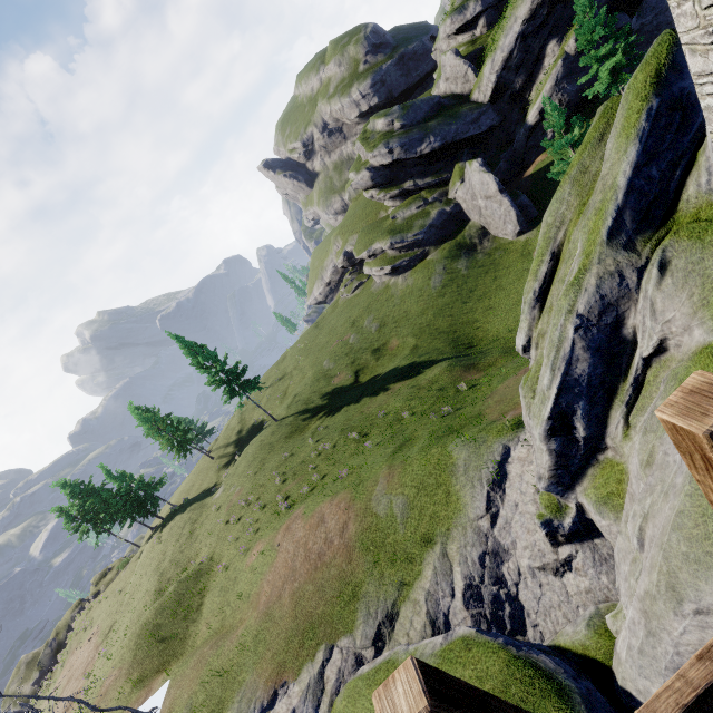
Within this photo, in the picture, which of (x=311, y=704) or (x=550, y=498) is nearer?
(x=550, y=498)

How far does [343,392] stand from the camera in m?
38.5

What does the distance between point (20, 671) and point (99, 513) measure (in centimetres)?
3314

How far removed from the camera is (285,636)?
663 inches

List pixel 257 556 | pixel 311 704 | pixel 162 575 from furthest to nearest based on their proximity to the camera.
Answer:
pixel 162 575, pixel 257 556, pixel 311 704

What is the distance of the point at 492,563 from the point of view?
13180mm

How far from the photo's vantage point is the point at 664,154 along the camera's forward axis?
24.2 feet

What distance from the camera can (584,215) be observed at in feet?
29.4

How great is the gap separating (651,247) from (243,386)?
37.2 m

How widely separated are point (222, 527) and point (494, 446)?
27021 millimetres

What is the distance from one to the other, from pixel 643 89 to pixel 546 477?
9.52m

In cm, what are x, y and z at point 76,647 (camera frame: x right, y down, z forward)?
(-3468, 3606, 4412)

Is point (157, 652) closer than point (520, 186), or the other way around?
point (157, 652)

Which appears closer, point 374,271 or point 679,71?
point 679,71

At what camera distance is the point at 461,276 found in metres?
39.6

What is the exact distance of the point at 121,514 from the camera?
43.7m

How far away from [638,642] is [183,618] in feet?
93.0

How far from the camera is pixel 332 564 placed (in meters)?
18.1

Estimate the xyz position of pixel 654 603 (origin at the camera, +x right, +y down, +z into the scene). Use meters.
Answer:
(5.43, 4.50, 6.50)

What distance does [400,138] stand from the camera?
136ft

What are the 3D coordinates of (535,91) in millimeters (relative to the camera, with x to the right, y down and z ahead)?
(18307, -27090, 36500)

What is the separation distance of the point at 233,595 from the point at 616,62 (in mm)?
48022

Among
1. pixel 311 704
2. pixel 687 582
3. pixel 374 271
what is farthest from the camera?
pixel 374 271
